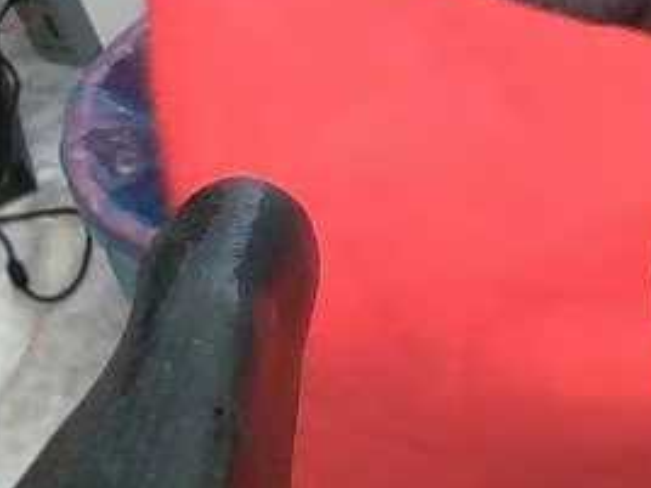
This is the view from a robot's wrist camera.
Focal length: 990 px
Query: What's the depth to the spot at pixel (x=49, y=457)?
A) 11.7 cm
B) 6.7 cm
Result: B
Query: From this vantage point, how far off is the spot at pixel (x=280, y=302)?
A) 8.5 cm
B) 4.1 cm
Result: A
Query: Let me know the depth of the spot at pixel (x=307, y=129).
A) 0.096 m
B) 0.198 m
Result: B
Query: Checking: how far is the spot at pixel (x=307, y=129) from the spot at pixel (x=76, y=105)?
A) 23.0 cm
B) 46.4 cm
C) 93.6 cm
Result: B
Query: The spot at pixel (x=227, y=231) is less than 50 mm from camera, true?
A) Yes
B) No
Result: B
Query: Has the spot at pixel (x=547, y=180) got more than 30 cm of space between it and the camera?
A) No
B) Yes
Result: A
